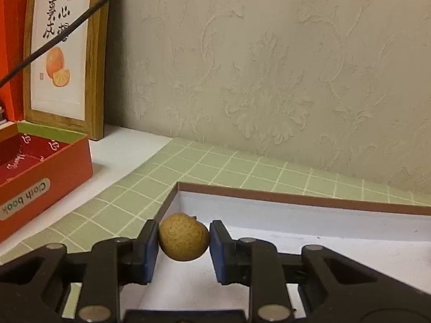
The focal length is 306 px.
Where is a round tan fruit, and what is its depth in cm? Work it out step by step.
Location: (185, 237)
Opposite edges: (183, 212), (185, 261)
Apparent size = sqrt((185 - 183)^2 + (261 - 212)^2) = 49 px
Physical size ≈ 2.3 cm
Distance = focal length * physical size / apparent size = 306 * 2.3 / 49 = 14.4 cm
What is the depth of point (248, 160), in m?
0.427
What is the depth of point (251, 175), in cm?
39.0
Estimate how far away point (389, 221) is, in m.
0.254
